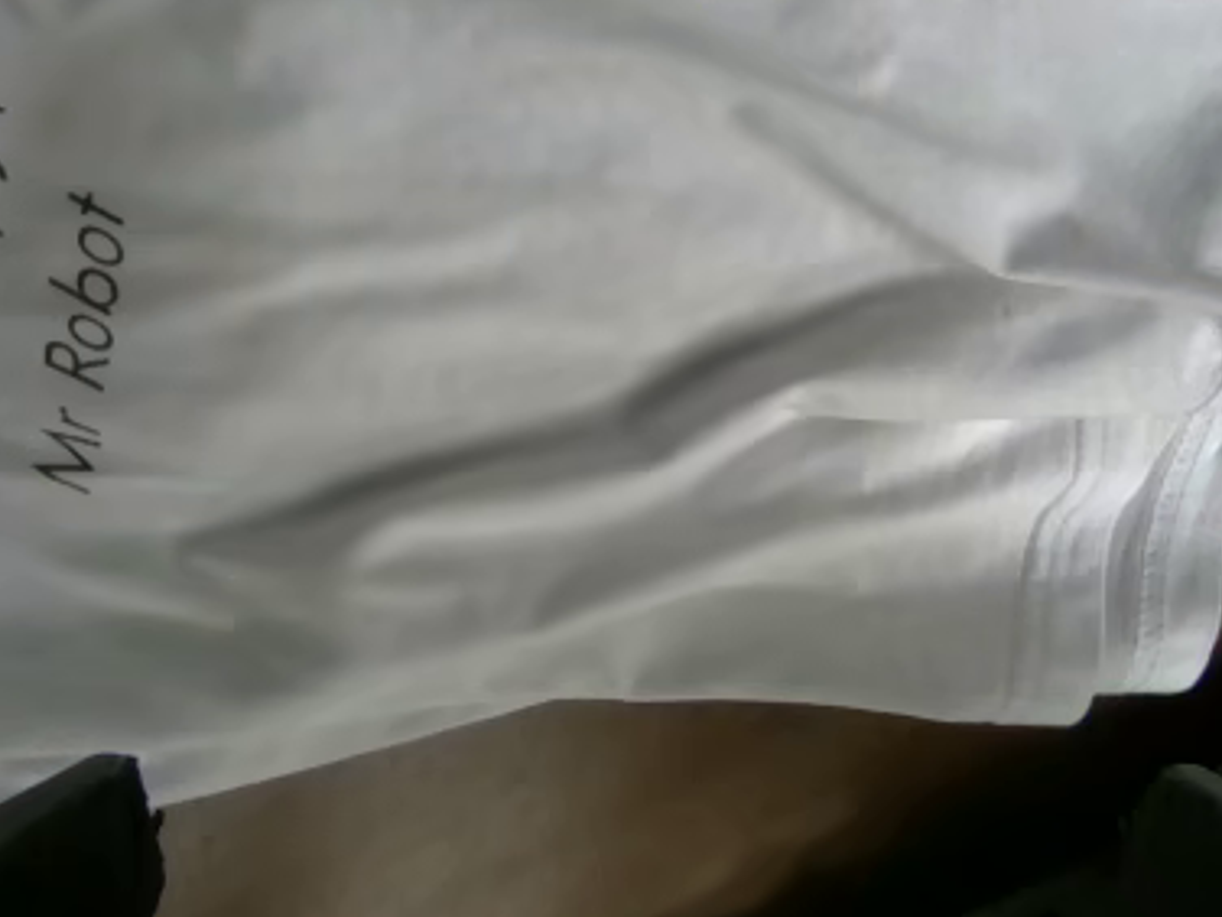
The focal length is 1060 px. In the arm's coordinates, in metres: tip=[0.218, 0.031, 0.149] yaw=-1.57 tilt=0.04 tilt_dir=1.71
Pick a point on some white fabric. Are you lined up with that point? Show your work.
White fabric: at (768, 216)
Going straight down, the gripper lands at: (673, 284)
Gap right in the image ≈ 0.020 m
Gap up in the image ≈ 0.017 m
Image right, in the arm's axes = (cos(yaw), sin(yaw)) = (cos(-1.57), sin(-1.57)) = (0.001, -1.000)
Image up, in the arm's axes = (-sin(yaw), cos(yaw)) = (1.000, 0.001)
Move = gap right × image right + gap up × image up = 0.020 × (0.001, -1.000) + 0.017 × (1.000, 0.001) = (0.017, -0.020) m
New position = tip + move = (0.218, 0.031) + (0.017, -0.020) = (0.235, 0.011) m
Distance to move = √(0.017² + (-0.020)²) = 0.026 m
Lined up (within 0.02 m)? 0.026 ≥ 0.02, so no
